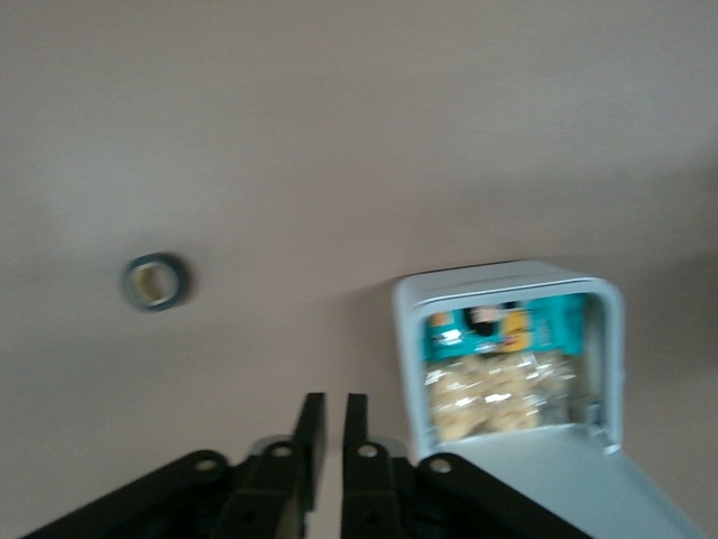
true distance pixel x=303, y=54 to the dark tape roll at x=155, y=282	25 cm.
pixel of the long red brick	Can't see any long red brick.
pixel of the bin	x=408, y=337
